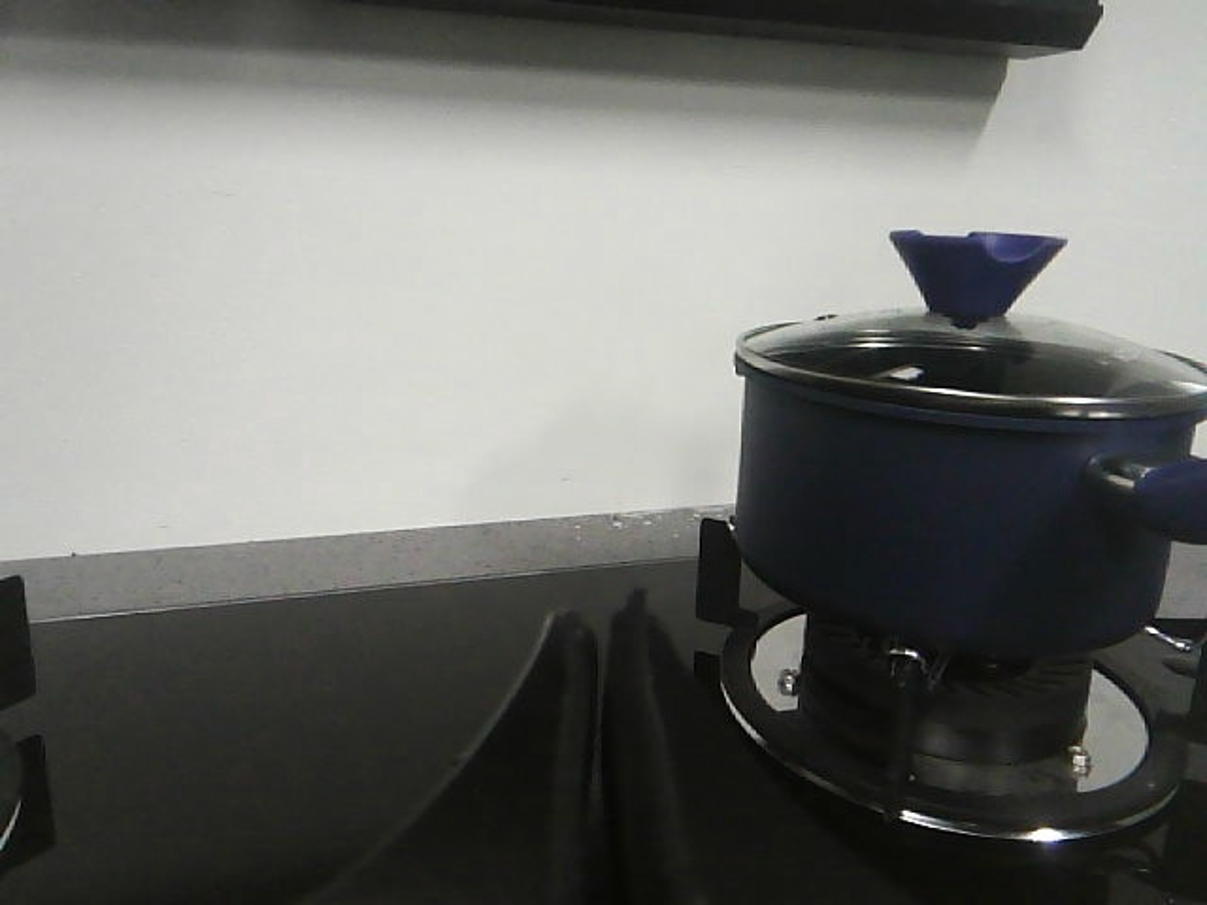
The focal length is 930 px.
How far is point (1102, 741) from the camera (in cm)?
34.8
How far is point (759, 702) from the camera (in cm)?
37.3
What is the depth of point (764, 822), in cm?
7.2
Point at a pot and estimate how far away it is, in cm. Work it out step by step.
Position in the image: (970, 479)
Endpoints: (968, 653), (973, 234)
Apparent size = sqrt((973 - 968)**2 + (653 - 234)**2) = 419 px
True size ~ 14.1 cm
Depth = focal length * true size / apparent size = 930 * 14.1 / 419 = 31.3 cm
